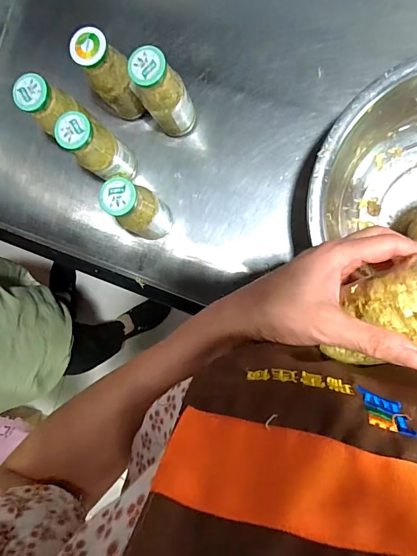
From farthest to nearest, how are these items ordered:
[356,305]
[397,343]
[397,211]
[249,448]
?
[397,211] > [356,305] > [397,343] > [249,448]

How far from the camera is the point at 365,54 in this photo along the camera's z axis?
601 millimetres

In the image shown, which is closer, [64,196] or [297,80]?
[297,80]

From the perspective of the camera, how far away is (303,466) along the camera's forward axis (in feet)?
0.489

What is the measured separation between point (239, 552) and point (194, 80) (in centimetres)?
66.2

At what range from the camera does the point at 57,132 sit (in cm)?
50.4

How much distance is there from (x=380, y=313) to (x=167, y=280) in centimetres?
44.7

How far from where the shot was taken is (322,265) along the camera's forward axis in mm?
263

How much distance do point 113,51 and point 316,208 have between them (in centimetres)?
34.2

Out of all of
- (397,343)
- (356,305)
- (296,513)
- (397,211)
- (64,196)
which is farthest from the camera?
(64,196)

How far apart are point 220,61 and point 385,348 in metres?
0.576

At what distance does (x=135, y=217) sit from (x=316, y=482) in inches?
17.08

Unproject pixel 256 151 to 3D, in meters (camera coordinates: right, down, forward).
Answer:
(0.079, -0.205, 0.634)

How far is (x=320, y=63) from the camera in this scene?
612mm

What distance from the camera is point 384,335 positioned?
23.9 cm

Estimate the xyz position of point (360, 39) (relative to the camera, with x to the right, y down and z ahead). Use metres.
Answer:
(0.236, -0.369, 0.605)

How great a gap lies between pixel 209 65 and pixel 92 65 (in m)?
0.220

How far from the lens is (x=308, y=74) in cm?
61.4

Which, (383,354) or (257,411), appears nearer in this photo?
(257,411)

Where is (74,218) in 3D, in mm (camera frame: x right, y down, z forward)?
(-236, -104, 686)

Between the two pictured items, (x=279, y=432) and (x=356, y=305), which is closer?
(x=279, y=432)

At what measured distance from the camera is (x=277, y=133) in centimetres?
62.4

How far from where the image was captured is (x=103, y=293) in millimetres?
1530
